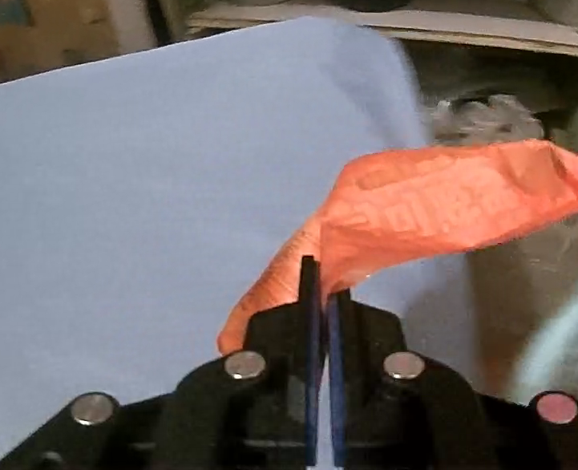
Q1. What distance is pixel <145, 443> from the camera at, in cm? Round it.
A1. Roughly 8 cm.

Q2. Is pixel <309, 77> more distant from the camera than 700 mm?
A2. nope

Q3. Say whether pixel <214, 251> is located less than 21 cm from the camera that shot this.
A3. nope

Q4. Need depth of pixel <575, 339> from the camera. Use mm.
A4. That's 212 mm.

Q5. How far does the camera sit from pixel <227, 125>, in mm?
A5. Around 360 mm.

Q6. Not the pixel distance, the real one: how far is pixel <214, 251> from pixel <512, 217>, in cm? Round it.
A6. The distance is about 19 cm.

